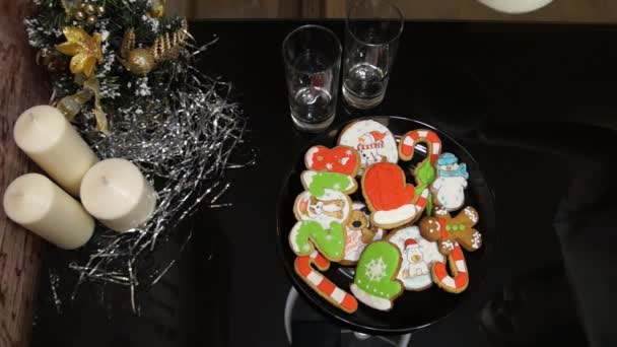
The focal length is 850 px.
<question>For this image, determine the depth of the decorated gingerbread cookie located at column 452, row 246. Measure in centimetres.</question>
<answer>99.7 cm</answer>
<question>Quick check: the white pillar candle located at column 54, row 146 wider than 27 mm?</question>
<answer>Yes</answer>
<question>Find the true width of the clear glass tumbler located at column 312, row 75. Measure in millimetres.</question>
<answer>67 mm</answer>
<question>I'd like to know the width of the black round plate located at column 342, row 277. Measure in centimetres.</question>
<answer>25.8 cm</answer>
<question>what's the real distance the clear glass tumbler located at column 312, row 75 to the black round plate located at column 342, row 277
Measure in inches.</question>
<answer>9.8 in</answer>
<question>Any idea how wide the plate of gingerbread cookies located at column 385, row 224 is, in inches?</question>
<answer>10.5 in</answer>
